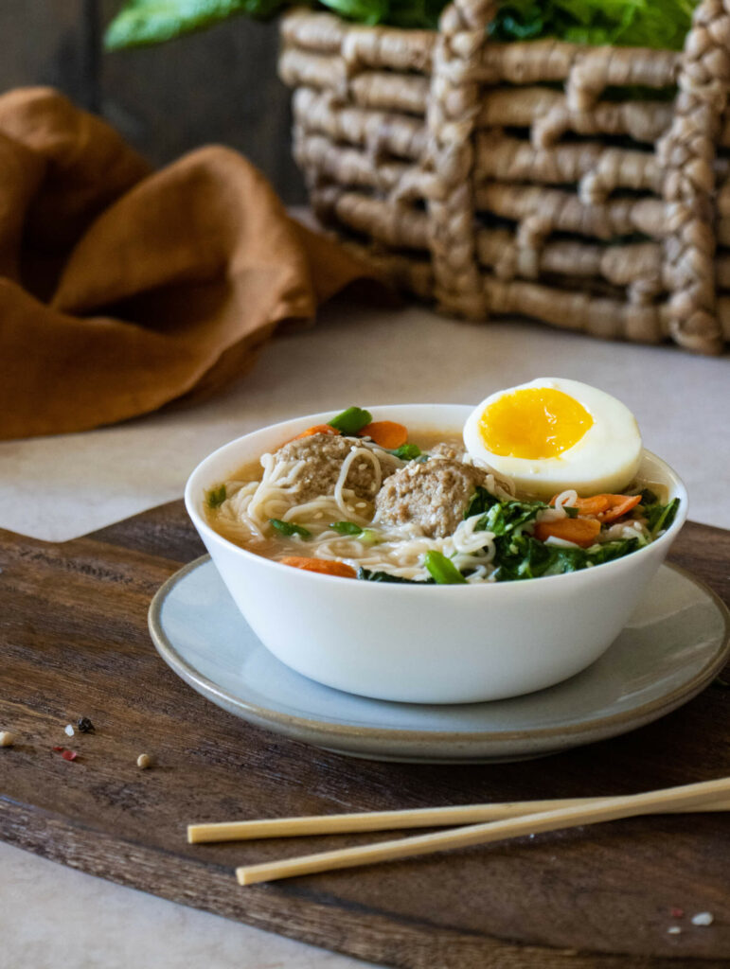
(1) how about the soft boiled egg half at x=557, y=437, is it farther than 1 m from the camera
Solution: No.
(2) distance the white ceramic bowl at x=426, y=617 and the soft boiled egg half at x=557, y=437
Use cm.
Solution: 12.5 cm.
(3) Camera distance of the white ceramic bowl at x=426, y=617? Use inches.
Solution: 19.8 in.
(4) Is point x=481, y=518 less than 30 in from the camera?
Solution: Yes.
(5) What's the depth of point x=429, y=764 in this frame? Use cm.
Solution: 51.9 cm.
